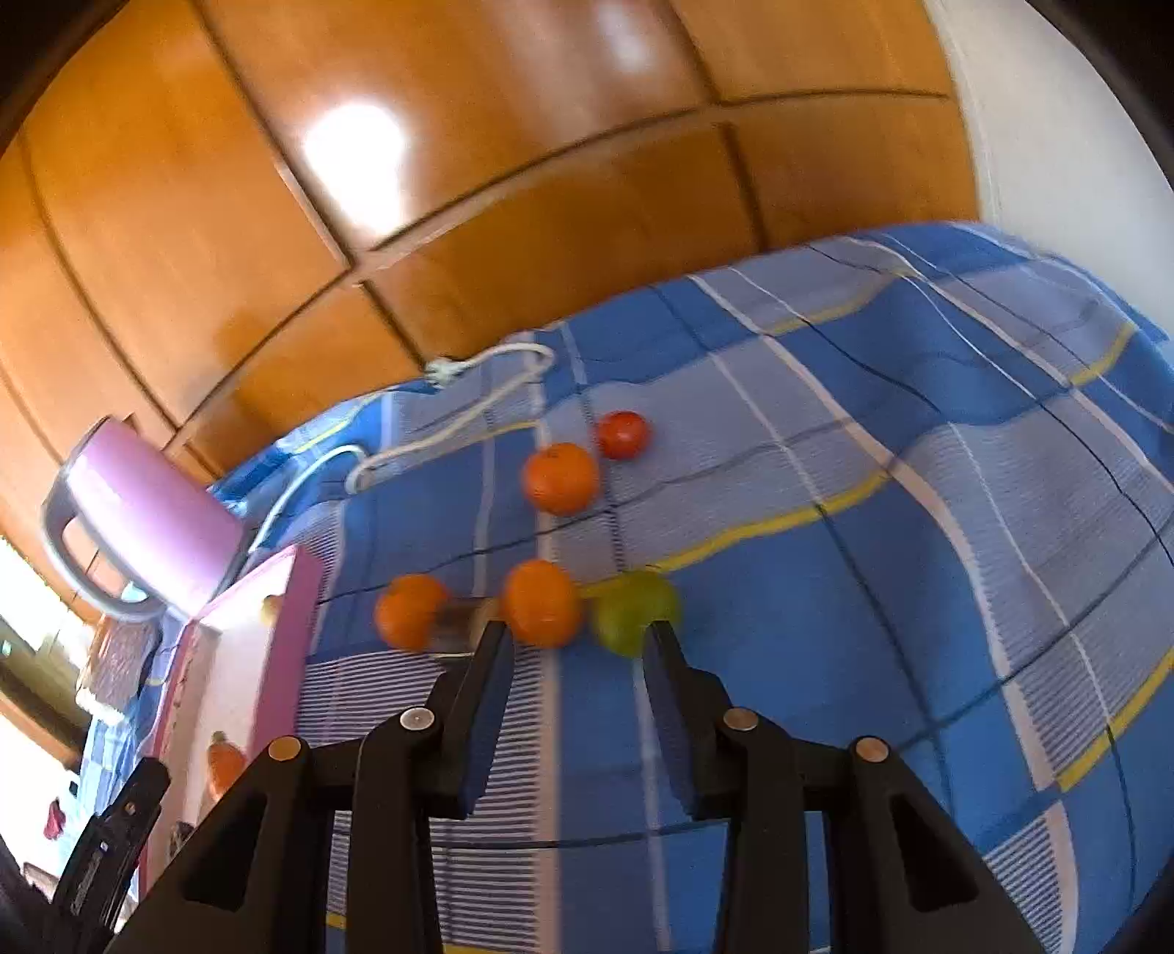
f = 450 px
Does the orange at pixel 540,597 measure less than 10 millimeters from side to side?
Nope.

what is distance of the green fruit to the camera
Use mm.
157 millimeters.

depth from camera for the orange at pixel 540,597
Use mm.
176 millimeters.

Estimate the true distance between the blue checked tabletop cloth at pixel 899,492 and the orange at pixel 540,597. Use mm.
156 millimeters.

